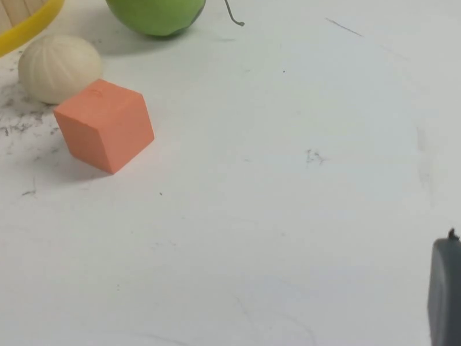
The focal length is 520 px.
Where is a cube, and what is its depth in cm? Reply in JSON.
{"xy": [102, 119], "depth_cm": 28.3}
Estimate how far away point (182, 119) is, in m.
0.334
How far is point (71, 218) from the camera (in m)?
0.278
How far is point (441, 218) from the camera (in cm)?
26.8
